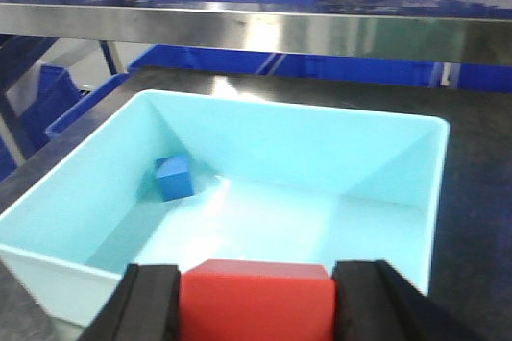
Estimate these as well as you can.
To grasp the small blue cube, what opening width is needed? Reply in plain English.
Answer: It measures about 3.5 cm.
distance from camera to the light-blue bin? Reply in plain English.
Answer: Its depth is about 50.3 cm.
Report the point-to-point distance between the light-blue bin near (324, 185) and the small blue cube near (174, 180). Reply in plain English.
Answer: Around 15.9 cm.
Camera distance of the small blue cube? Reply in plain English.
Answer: Approximately 50.5 cm.
